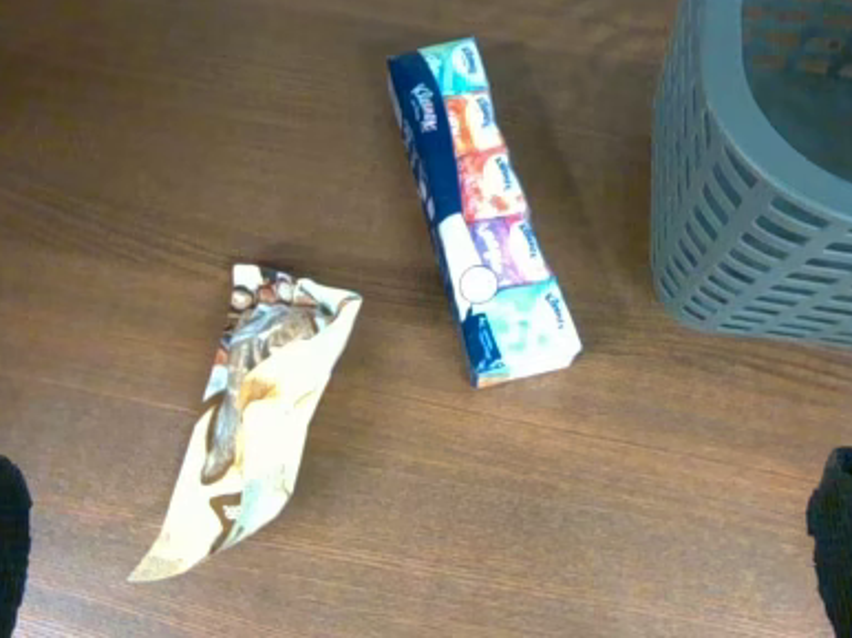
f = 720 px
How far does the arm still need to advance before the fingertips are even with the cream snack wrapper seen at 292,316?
33.8 cm

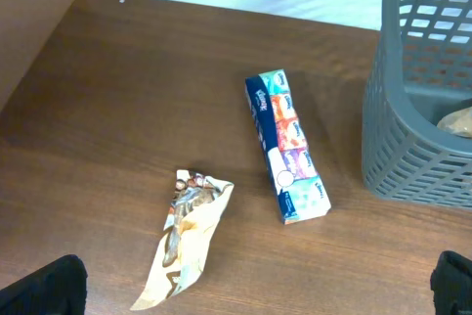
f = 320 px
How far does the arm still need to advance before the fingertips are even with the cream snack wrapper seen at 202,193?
33.7 cm

